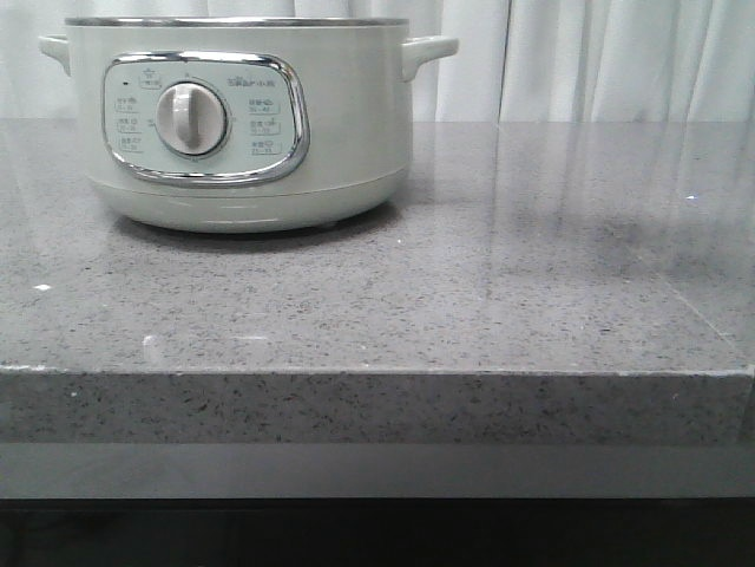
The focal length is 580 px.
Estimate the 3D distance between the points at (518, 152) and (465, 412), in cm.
65.5
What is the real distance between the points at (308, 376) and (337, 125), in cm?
17.3
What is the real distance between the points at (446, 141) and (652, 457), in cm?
62.3
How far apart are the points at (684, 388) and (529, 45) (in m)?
0.66
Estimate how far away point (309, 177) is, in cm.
35.7
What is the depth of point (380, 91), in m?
0.38
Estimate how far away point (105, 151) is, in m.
0.37
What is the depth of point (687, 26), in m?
0.82
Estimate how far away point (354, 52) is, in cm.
35.1
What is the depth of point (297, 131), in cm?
33.8
